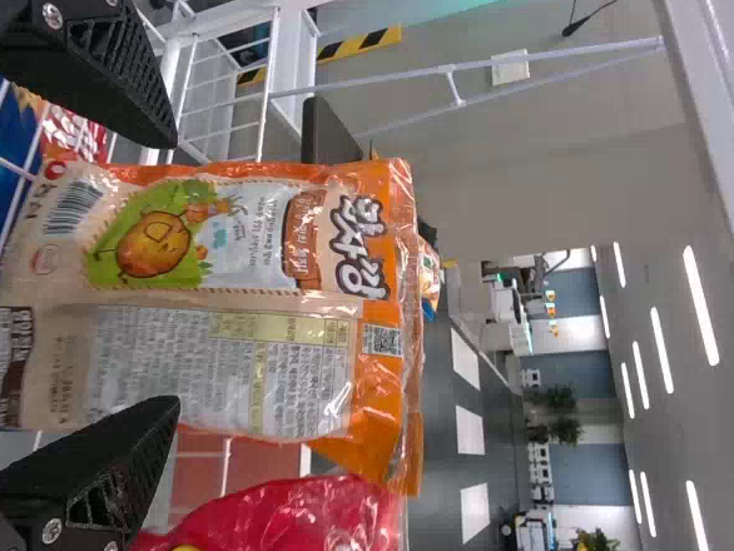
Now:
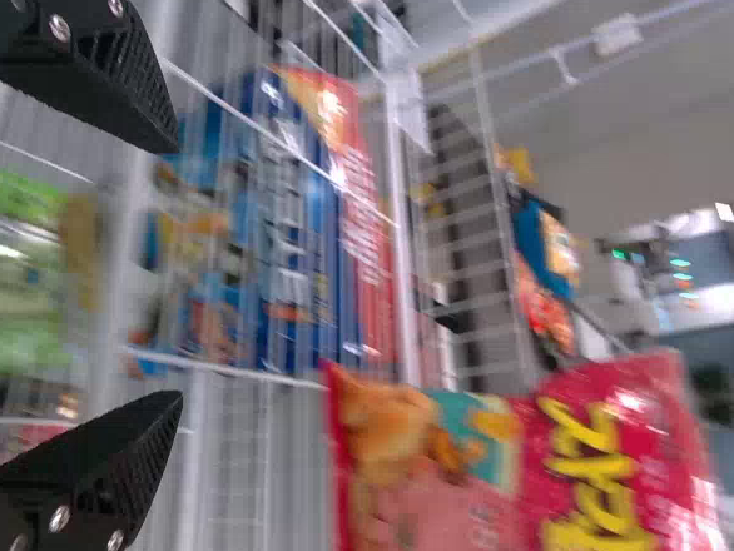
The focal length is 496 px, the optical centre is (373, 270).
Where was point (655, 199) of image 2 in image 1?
[526, 233]
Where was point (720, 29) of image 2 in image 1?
[599, 82]
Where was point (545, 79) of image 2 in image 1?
[438, 95]
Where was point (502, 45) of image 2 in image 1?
[405, 53]
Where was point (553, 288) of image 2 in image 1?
hidden
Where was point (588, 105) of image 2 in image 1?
[474, 130]
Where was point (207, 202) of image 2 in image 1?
out of view
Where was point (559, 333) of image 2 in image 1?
hidden
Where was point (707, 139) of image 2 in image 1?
[576, 184]
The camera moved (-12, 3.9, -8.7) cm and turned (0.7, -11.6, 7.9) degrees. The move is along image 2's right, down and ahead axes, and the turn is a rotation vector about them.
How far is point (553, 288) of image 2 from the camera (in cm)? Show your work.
Same point in image 1: hidden, so can't triangulate
Depth ≈ 147.2 cm
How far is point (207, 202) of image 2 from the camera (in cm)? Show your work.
Same point in image 1: out of view, so can't triangulate
Depth ≈ 41.3 cm
